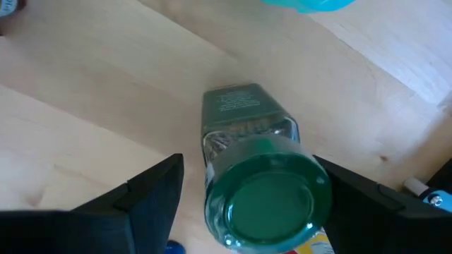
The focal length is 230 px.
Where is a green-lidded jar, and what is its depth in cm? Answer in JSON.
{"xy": [263, 176], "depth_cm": 7.2}
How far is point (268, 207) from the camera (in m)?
0.076
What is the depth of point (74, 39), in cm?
15.0
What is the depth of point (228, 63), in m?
0.163
